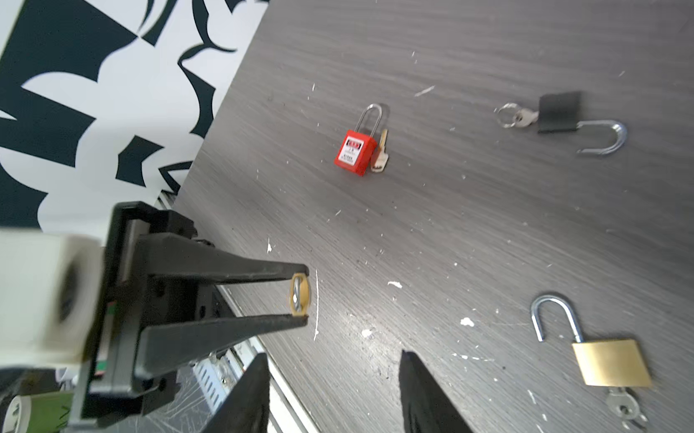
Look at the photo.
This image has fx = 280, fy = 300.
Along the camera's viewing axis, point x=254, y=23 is 62.3 cm out.
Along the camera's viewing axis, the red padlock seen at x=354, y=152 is 34.9 cm out.
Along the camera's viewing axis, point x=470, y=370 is 26.0 cm out.
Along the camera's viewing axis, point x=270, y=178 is 45.6 cm out.
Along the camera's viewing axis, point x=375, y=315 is 31.6 cm out.
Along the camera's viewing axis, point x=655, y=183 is 22.1 cm out.
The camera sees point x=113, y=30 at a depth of 47.2 cm.
